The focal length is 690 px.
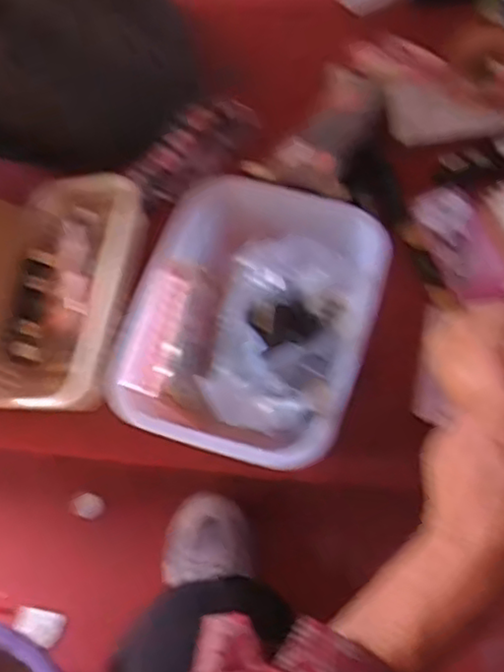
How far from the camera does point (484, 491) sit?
1.097 ft

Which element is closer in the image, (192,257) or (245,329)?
(245,329)

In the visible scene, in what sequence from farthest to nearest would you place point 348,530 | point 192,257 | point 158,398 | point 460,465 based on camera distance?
point 348,530 > point 192,257 > point 158,398 > point 460,465

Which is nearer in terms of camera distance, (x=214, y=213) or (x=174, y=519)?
(x=214, y=213)

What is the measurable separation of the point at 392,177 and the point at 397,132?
0.095m

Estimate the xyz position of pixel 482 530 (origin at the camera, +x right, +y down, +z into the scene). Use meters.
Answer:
(0.114, 0.096, 0.328)

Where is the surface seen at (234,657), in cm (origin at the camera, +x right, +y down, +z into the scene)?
(-0.8, 15.2, 31.7)

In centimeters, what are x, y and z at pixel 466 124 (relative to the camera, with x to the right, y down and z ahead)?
(25.6, -25.0, 82.1)

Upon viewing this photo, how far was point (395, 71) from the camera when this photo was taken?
0.845 metres

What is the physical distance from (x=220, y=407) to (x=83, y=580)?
1.125 ft

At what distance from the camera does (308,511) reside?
2.691 ft

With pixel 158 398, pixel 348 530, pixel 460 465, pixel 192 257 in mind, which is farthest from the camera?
pixel 348 530

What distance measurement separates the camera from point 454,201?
2.470 ft

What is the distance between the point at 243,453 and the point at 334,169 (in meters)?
0.331

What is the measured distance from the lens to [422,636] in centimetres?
31.4

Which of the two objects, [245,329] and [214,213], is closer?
[245,329]

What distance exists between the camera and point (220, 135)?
0.868 meters

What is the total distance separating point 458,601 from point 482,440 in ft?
0.267

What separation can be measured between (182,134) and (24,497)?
0.474m

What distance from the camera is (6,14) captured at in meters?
0.707

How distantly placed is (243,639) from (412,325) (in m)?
0.481

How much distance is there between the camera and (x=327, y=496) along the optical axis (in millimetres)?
809

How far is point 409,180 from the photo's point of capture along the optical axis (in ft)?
2.618
